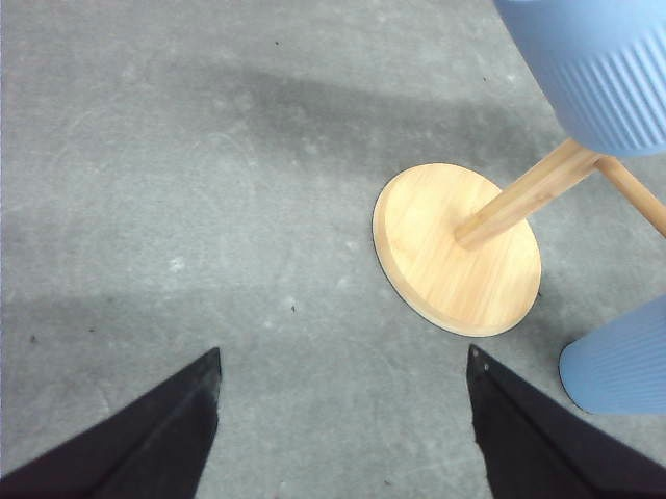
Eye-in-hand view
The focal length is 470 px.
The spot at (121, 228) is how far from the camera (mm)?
303 mm

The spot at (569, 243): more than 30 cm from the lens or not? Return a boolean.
true

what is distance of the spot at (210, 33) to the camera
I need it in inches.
15.8 in

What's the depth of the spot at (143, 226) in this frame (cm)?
30.9 cm

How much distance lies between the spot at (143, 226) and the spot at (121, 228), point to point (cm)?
1.3 cm

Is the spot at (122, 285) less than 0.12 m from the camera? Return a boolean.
false

